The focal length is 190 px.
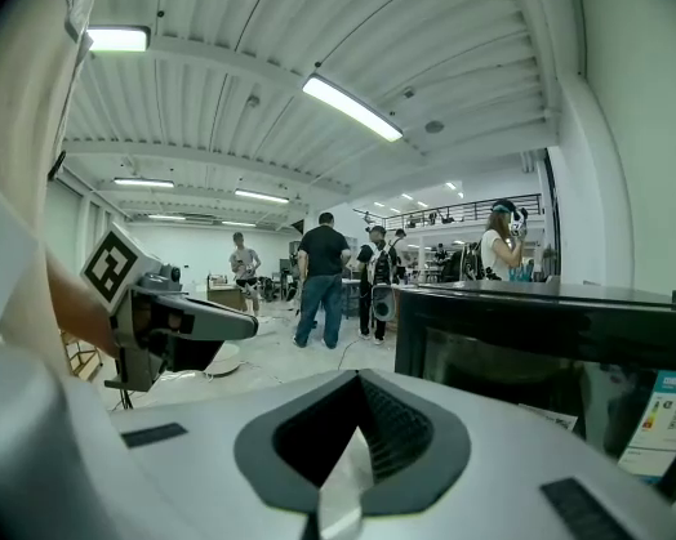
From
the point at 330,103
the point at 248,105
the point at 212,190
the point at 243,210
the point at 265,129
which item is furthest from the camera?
the point at 243,210

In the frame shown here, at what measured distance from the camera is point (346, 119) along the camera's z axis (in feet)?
6.750

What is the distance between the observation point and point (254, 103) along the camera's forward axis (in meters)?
1.705

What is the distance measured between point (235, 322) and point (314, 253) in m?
2.172

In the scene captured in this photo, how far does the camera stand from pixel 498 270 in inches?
43.61

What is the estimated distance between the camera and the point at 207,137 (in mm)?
2203

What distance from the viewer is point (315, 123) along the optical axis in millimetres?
2135

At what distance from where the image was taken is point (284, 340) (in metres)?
2.687

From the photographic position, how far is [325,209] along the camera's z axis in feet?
17.263

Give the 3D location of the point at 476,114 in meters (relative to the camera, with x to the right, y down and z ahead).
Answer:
(1.564, -1.846, 1.573)

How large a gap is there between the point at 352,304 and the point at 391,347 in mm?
1769

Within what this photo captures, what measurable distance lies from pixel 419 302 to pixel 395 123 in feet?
8.836

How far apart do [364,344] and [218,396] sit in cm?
181.9

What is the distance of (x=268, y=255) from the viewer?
230.97 inches

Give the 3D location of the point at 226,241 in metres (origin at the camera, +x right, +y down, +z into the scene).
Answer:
(-3.402, -0.859, 5.566)

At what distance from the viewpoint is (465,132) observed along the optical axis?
1.936 meters

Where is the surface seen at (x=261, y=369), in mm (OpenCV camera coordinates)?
(-814, 1027, 1855)

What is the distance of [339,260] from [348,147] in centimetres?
178.1

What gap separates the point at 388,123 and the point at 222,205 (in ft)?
16.719

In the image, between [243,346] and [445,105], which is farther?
[243,346]

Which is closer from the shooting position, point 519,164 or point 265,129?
point 265,129

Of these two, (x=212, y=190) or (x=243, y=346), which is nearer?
(x=243, y=346)

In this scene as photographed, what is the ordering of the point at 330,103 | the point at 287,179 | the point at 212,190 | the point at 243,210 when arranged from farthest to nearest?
1. the point at 243,210
2. the point at 212,190
3. the point at 287,179
4. the point at 330,103
